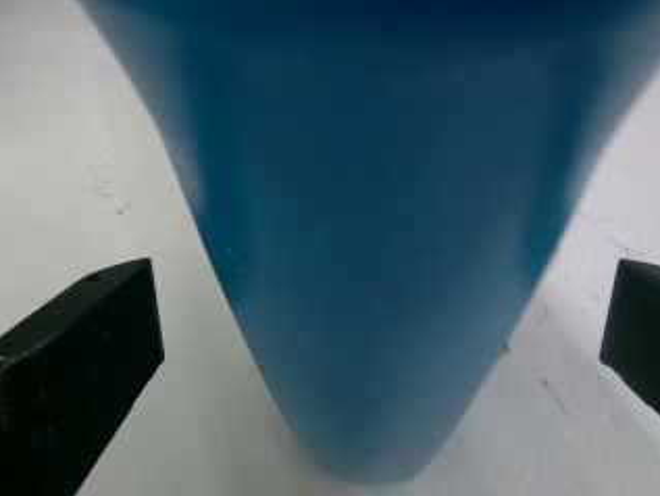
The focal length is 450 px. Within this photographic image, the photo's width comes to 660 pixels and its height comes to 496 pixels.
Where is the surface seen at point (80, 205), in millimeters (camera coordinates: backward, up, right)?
(-213, 20, -117)

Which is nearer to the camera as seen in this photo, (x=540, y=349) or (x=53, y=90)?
(x=540, y=349)

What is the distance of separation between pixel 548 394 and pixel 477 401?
2.4 cm

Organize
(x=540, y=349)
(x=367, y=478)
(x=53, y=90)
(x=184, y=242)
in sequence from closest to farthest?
(x=367, y=478) → (x=540, y=349) → (x=184, y=242) → (x=53, y=90)

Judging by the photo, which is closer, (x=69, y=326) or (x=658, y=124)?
(x=69, y=326)

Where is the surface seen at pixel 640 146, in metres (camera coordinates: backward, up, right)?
(-0.213, 0.048, 0.149)

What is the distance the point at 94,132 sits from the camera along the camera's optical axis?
0.239 metres

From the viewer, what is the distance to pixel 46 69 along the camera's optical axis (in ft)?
0.894

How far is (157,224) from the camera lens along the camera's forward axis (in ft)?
0.669

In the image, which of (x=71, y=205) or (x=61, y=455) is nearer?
(x=61, y=455)

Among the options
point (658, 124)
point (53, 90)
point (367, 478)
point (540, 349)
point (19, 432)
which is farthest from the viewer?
point (53, 90)

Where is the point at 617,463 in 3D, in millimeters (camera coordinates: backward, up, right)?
(-140, -68, 91)

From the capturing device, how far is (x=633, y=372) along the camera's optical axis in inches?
3.34

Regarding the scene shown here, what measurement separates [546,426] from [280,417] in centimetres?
8.9

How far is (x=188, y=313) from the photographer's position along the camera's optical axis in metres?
0.179

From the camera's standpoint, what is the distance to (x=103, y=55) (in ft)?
0.908

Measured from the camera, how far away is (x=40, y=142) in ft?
0.781

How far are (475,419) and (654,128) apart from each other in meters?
0.175

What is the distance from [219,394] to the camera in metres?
0.161

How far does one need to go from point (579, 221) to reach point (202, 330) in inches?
6.41

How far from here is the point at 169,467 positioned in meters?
0.148

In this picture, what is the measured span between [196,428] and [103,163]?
144 mm

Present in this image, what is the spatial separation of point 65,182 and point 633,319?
236 mm
